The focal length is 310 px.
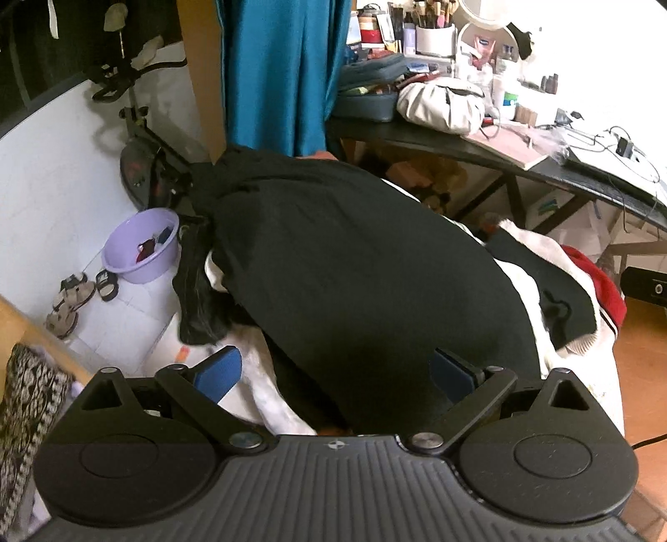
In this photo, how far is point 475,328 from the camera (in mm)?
322

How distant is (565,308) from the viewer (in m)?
0.350

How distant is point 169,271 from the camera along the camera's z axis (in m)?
1.327

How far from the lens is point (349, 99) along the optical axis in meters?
0.644

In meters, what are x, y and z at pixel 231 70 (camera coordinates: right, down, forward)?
(-0.190, -0.387, 0.464)

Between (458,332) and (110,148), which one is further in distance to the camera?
(110,148)

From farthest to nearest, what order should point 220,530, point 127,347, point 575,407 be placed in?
point 127,347 → point 575,407 → point 220,530

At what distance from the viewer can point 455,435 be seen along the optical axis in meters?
0.061

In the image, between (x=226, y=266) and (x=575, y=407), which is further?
(x=226, y=266)

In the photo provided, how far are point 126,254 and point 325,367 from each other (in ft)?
4.888

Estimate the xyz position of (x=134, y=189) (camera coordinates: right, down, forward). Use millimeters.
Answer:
(-1091, -491, 1405)

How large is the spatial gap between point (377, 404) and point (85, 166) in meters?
1.827

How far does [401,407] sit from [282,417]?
6.24 inches

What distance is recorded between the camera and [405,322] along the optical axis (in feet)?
1.087

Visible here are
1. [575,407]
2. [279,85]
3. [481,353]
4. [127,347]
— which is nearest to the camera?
[575,407]

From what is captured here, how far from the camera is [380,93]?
0.649 metres

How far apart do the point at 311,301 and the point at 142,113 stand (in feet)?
4.446

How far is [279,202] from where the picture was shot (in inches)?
14.56

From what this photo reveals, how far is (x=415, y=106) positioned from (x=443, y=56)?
0.299m

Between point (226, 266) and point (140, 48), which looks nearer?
point (226, 266)

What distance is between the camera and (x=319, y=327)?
1.116 feet

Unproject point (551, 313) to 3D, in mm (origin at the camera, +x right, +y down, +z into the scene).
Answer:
(306, 49, 360)

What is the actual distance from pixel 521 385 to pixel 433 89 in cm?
69.8
